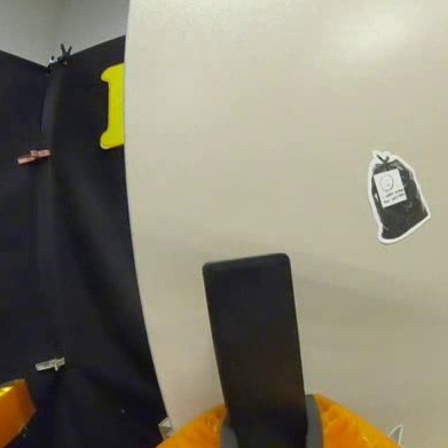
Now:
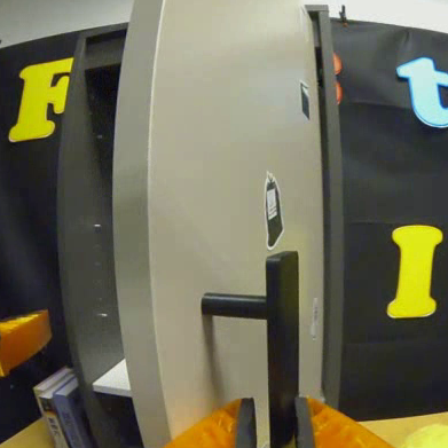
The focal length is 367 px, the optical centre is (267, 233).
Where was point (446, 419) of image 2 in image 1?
out of view
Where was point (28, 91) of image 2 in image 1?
[112, 93]
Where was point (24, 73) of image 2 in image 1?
[106, 76]
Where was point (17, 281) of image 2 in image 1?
[125, 299]
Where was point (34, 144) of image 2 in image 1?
hidden
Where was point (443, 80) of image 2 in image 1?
out of view
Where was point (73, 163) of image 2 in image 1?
hidden
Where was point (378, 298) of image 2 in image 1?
out of view
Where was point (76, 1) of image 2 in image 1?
out of view
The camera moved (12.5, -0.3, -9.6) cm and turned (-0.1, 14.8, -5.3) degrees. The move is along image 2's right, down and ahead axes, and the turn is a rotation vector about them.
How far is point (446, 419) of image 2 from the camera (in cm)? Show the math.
Same point in image 1: out of view, so can't triangulate
Estimated depth ≈ 72.9 cm
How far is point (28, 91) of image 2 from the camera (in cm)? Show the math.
Same point in image 1: (112, 93)
Lens distortion: too large to triangulate
Estimated depth ≈ 83.9 cm
